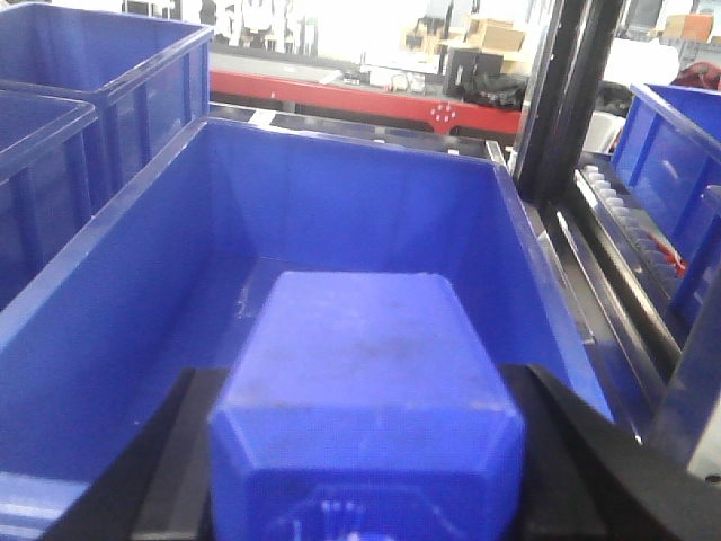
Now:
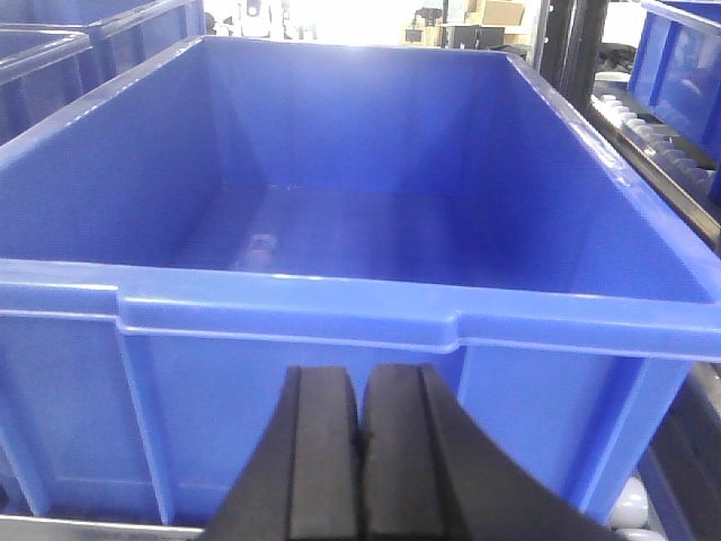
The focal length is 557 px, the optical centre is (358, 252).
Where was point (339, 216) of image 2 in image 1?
hidden
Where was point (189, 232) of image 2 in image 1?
[180, 312]
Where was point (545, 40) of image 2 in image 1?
[536, 116]
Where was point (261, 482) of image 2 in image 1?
on the gripper
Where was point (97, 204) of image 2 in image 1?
[98, 327]
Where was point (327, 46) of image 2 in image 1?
[325, 141]
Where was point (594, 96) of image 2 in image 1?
[578, 171]
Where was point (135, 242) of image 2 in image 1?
[129, 346]
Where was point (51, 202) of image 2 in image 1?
[57, 344]
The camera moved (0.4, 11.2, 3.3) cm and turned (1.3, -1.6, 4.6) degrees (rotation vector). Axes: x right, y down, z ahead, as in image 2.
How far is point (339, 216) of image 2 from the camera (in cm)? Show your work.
Same point in image 1: hidden, so can't triangulate
Depth by eye ≈ 61.4 cm
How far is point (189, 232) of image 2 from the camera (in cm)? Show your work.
Same point in image 1: (180, 312)
Lens distortion: small
With the camera's turn undone = (180, 312) rotated by (-1.3, 1.6, -4.6) degrees = (202, 338)
Parallax in y = 338 − 232 = 106 px
Pixels from centre = 338 − 252 = 86 px
Depth = (focal length × move down − pixels from centre × move ahead) ÷ parallax = (557 × 11.2 − 86 × 3.3) ÷ 106 = (6238.4 − 283.8) ÷ 106 = 5954.6 ÷ 106 = 56.2 cm
